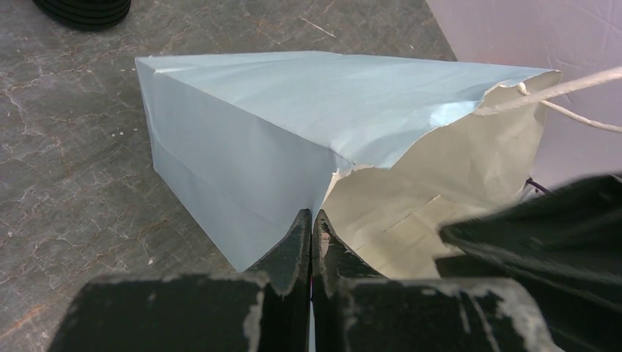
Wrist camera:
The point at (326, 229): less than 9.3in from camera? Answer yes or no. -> Yes.
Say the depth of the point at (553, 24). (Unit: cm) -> 61.5cm.
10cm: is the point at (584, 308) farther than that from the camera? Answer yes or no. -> Yes.
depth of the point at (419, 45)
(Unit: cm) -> 66.3cm.
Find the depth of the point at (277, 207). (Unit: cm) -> 16.5cm.
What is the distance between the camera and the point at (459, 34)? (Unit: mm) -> 740mm.
